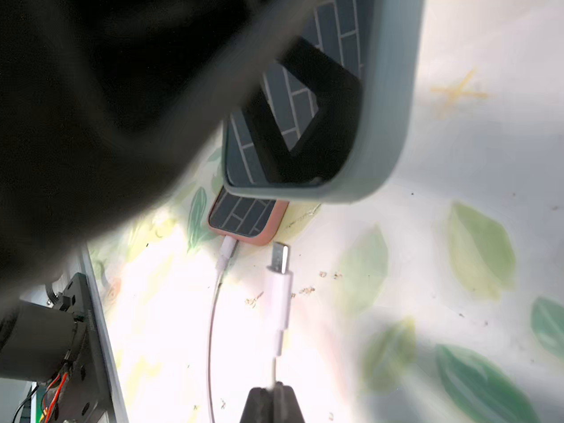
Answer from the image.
Aligning the TCP with the phone at (246, 219) requires a shift to the left.
From where the picture was taken, the phone at (246, 219) is about 21.5 cm away.
